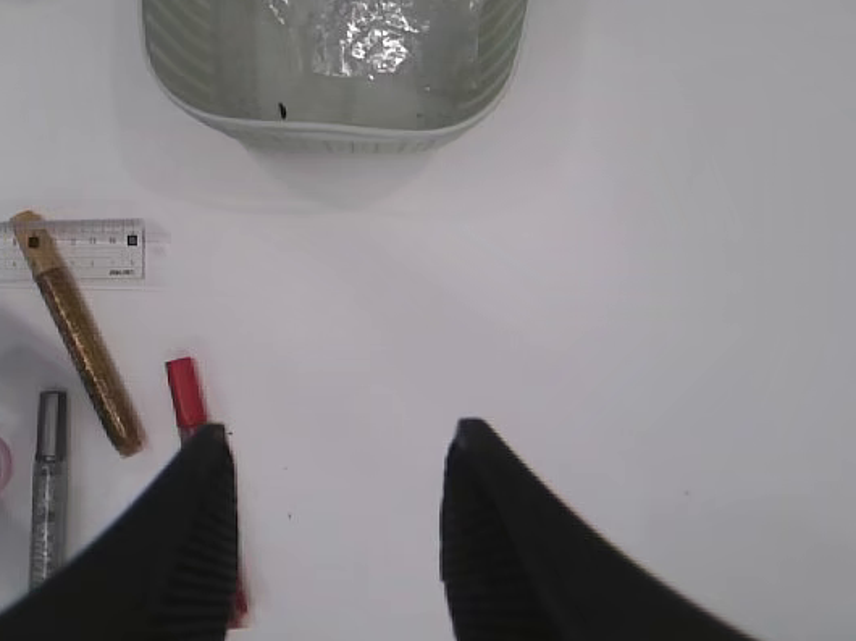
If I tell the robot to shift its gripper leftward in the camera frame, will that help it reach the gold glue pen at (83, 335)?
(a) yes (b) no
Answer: a
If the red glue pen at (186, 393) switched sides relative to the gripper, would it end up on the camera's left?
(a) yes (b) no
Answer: b
